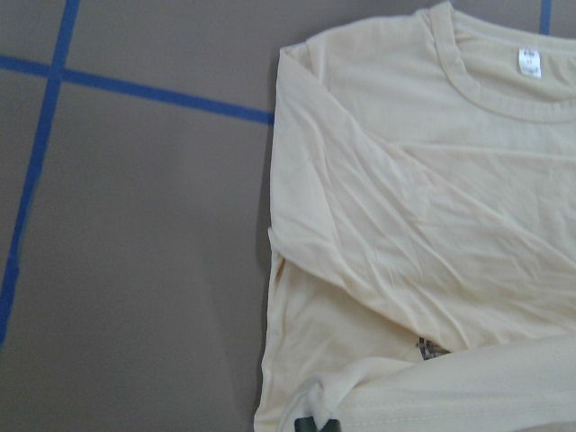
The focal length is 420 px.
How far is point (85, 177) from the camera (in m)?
0.313
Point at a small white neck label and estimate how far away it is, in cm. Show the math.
Location: (528, 58)
Endpoints: (530, 49), (530, 76)
Span in the image = 76 − 49 = 27 px
Actual span ≈ 2.5 cm
Depth = focal length × actual span / span in the image = 420 × 2.5 / 27 = 38.9 cm
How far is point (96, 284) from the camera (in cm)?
30.9
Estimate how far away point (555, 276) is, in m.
0.363
